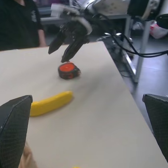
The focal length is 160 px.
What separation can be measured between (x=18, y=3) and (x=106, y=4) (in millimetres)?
757

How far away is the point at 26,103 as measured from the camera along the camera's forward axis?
0.087m

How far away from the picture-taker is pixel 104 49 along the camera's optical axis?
68.2cm

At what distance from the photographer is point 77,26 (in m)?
0.392

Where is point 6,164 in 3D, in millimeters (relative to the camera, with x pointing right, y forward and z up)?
(-30, 59, -31)

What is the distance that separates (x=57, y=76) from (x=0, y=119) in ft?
1.504

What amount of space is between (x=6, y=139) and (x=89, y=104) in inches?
13.74

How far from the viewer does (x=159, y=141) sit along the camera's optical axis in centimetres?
8.7

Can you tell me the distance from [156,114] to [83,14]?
1.172ft

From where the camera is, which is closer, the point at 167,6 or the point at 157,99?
the point at 157,99

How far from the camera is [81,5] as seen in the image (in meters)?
0.405

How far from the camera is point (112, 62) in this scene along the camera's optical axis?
58.5 centimetres

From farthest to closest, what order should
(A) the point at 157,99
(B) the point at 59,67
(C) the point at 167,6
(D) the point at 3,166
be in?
(B) the point at 59,67 > (C) the point at 167,6 > (A) the point at 157,99 > (D) the point at 3,166

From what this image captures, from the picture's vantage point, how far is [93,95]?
431mm

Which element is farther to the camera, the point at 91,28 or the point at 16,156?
the point at 91,28

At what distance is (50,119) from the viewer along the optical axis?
14.33 inches

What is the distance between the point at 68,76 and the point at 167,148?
428 mm

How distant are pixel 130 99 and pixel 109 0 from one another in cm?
23.7

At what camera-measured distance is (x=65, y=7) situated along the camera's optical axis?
0.372 m

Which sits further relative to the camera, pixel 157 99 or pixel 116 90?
pixel 116 90

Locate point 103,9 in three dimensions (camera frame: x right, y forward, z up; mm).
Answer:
(46, 390, 175)

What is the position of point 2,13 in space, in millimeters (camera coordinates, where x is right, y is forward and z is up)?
(-458, 876, 396)

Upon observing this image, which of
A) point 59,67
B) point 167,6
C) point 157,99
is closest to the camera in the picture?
point 157,99
